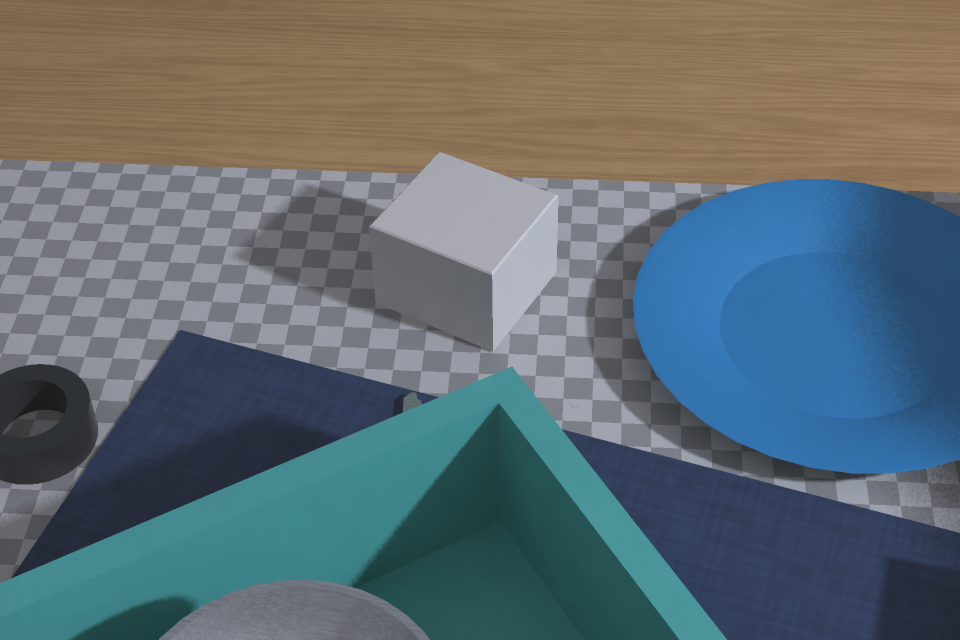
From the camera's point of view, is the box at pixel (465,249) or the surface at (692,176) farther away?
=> The surface at (692,176)
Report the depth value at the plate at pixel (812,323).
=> 71.3 centimeters
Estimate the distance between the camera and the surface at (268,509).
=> 55.9 centimeters
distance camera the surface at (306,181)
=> 79.3 centimeters
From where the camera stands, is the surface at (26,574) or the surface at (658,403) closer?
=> The surface at (26,574)
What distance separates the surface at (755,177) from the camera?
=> 173.6 centimeters
